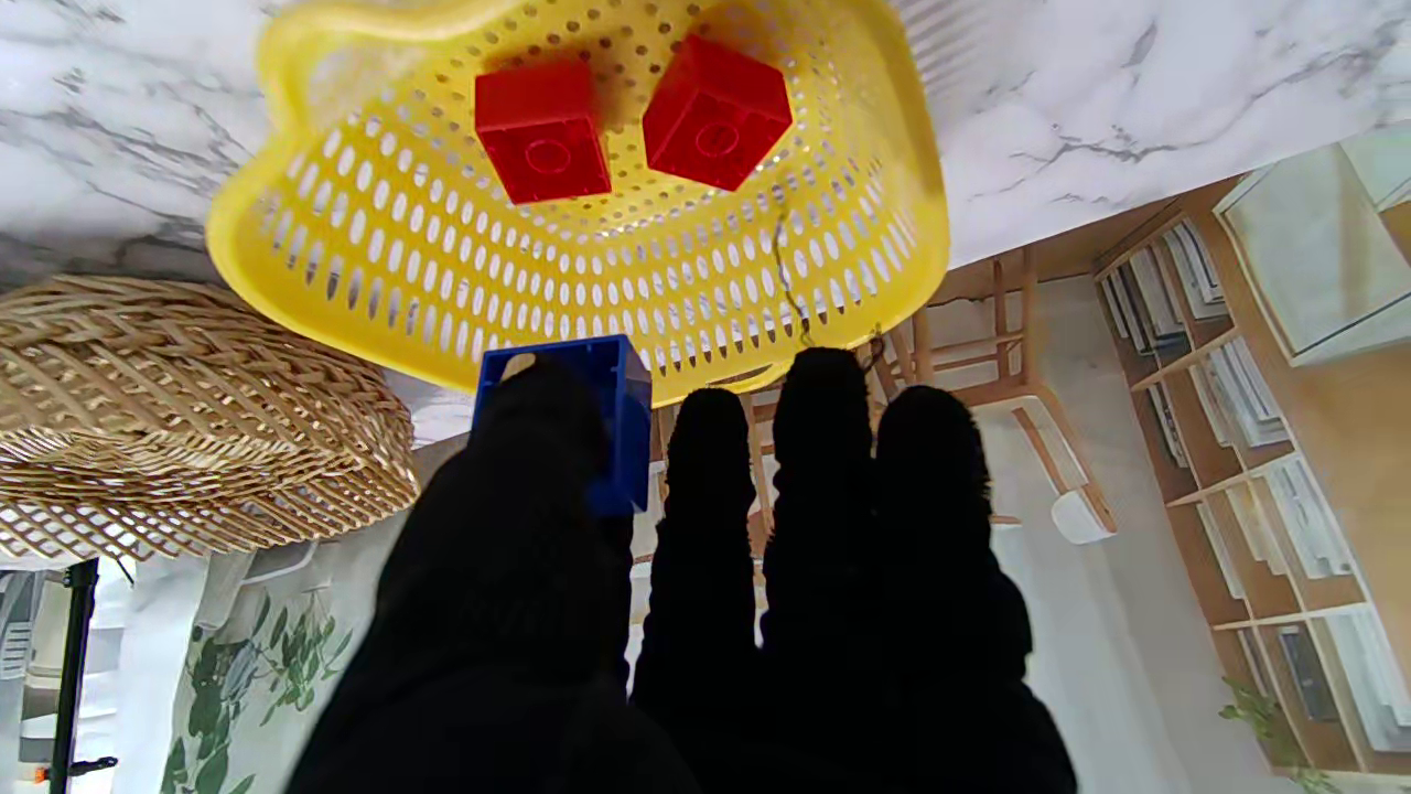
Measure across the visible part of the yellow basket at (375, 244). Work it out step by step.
Real size ≈ 15.8 cm
Edge pixels: (215, 202), (944, 202)
Size in pixels = 944 − 215 = 729 px
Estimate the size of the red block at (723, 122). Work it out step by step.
Real size ≈ 3.7 cm
Edge pixels: (655, 93), (774, 144)
Size in pixels = √((774 − 655)² + (144 − 93)²) = 129 px
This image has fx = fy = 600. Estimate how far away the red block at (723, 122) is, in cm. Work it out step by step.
Distance = focal length × real size ÷ size in pixels = 600 × 3.7 ÷ 129 = 17.2 cm
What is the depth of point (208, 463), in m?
0.407
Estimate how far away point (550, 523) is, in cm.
6.9
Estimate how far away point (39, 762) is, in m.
1.042
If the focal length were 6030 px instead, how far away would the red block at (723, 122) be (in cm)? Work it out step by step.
Distance = focal length × real size ÷ size in pixels = 6030 × 3.7 ÷ 129 = 173.0 cm
